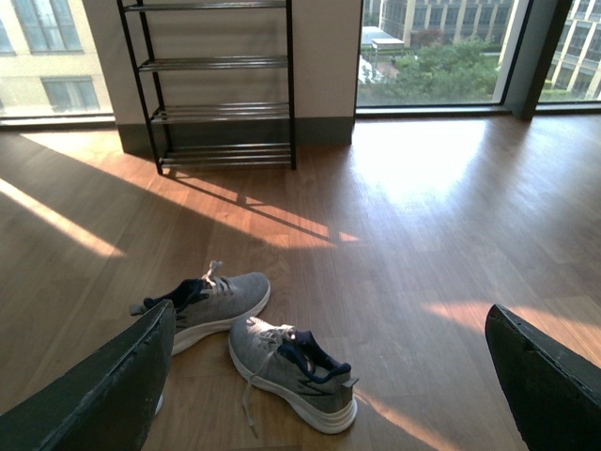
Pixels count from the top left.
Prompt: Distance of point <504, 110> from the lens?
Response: The camera is 69 in from point <504, 110>.

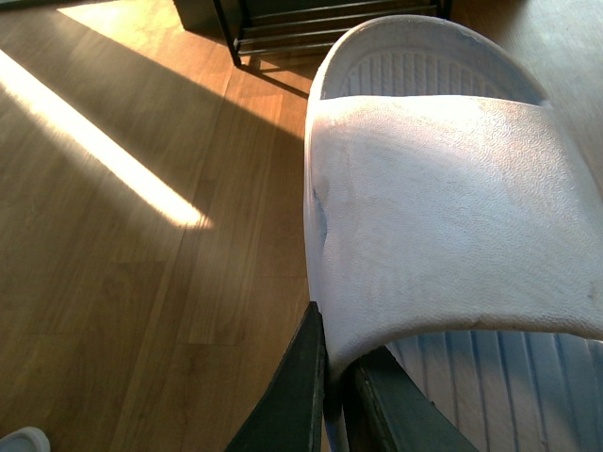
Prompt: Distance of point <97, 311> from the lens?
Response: The camera is 24 in from point <97, 311>.

